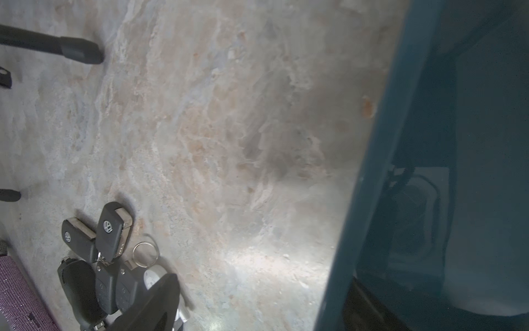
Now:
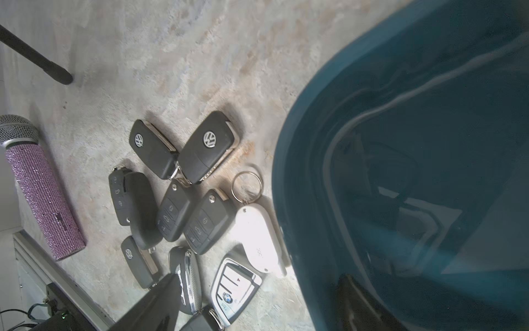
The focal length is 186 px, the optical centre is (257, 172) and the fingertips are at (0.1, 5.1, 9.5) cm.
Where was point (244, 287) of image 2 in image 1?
out of view
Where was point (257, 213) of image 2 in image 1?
[154, 274]
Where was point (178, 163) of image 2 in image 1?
[97, 248]
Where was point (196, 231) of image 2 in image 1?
[121, 300]
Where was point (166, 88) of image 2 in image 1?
[81, 189]
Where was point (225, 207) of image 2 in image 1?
[132, 275]
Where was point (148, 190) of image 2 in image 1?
[88, 273]
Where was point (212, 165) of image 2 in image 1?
[116, 244]
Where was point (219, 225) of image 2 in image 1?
[133, 291]
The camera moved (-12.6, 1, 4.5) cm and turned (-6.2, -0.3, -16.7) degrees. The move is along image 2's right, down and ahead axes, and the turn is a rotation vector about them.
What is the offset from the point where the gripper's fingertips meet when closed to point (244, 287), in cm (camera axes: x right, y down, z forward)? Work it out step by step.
Match in image 1: out of view, so can't triangulate
Depth by eye ≈ 17.0 cm
Right of the camera ≈ -1.2 cm
Down from the camera ≈ 9.8 cm
From the fingertips = (right, down, depth) - fingertips = (-1.2, 9.8, 17.0) - (0.1, 5.1, 9.5) = (-1.3, 4.7, 7.5) cm
Is that point where the fingertips would close? no
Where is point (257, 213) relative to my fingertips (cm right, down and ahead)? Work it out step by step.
Match in image 1: (154, 274)
Lens distortion: small
Without the rotation = (154, 274) rotated by (6.2, 0.3, 16.7) degrees = (139, 218)
Disparity in x = 139 - 257 = -118 px
Pixels from centre = 139 - 257 = -118 px
Depth = (focal length · move right - pixels from centre · move ahead) / disparity = (186 · (-12.6) - (-118) · 4.5) / (-118) = (-2343.6 - (-531)) / (-118) = -1812.6 / (-118) = 15.4 cm
Right of the camera ≈ 0.0 cm
Down from the camera ≈ 3.2 cm
From the fingertips = (right, down, depth) - fingertips = (0.0, 3.2, 15.4) - (0.1, 5.1, 9.5) = (-0.1, -1.9, 5.9) cm
Is that point where the fingertips would close? no
